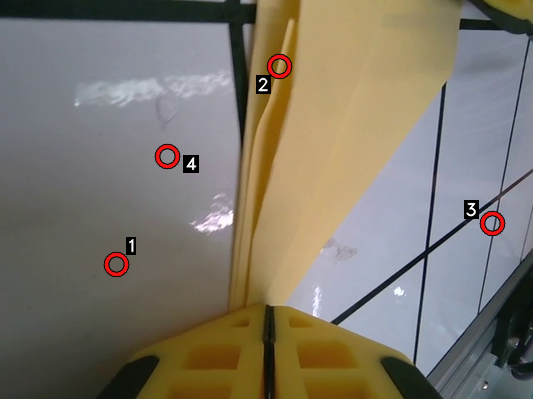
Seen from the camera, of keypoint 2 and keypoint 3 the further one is keypoint 3.
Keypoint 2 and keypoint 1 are 5.7 cm apart.
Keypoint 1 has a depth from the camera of 6.5 cm.
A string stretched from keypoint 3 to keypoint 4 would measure 23.5 cm.
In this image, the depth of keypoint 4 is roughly 6.6 cm.
